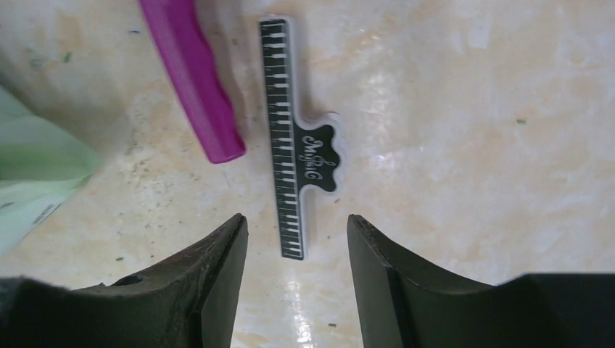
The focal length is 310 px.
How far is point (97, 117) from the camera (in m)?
0.183
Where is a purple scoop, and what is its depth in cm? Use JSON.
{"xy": [184, 48], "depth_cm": 14.3}
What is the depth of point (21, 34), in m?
0.166
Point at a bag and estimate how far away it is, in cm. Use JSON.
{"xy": [48, 162], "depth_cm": 15.4}
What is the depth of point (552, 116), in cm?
18.9
